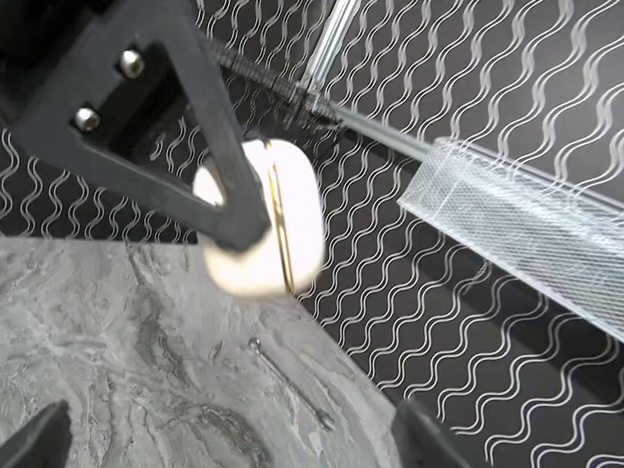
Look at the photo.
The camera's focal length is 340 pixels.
What distance is pixel x=51, y=133 from the camera at? [millimeters] Just the number. -> 85
Is the thin wrench near x=289, y=381 nearer the camera than the case near x=281, y=231 is? -> no
Would you say pixel x=358, y=323 sits under 1700mm away from the camera? -> yes
How far back from the lens is pixel x=23, y=268? [millimeters] Just the number. -> 425
How far away does pixel x=617, y=216 sit from the point where this was shot? [millimeters] Just the number. -> 540
hey which is further back, pixel x=94, y=373 or pixel x=491, y=1 -> pixel x=491, y=1
Estimate the distance from the camera to pixel x=513, y=247. [millimeters] Just the number. -> 493
